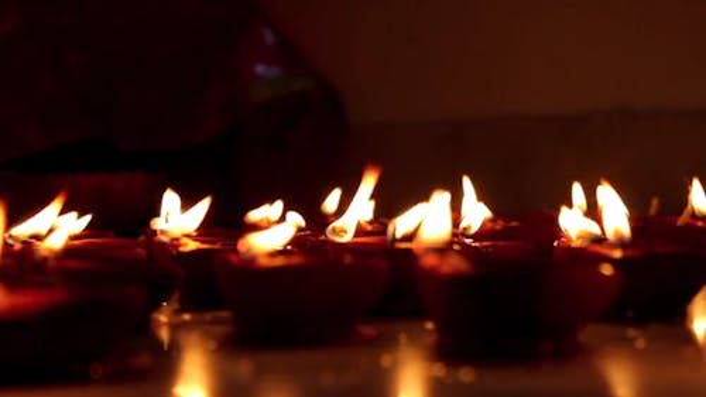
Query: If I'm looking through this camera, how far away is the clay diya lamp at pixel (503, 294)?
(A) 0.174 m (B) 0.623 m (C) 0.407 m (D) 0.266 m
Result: B
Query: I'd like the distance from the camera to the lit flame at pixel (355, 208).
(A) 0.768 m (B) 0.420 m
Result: A
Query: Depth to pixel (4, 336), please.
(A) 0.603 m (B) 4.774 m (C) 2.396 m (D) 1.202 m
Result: A
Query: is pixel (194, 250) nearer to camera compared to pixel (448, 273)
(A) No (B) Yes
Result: A
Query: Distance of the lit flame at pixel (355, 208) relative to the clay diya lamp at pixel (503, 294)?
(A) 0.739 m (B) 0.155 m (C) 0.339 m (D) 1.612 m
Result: B
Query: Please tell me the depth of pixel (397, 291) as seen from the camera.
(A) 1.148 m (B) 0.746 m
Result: B
